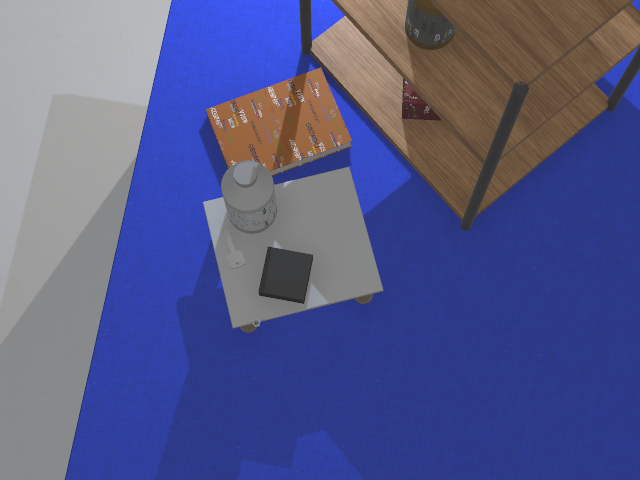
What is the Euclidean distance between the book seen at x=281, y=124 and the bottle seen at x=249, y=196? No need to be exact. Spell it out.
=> Twenty-six centimetres
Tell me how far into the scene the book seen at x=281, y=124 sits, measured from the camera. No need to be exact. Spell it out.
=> One hundred seventy-seven centimetres
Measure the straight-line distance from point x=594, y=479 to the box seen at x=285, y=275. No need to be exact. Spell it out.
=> Fifty-one centimetres
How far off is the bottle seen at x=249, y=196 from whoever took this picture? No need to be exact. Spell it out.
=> One hundred fifty-four centimetres
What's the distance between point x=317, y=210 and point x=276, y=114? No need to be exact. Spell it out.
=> Nineteen centimetres
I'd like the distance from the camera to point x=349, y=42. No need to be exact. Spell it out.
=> One hundred eighty-one centimetres
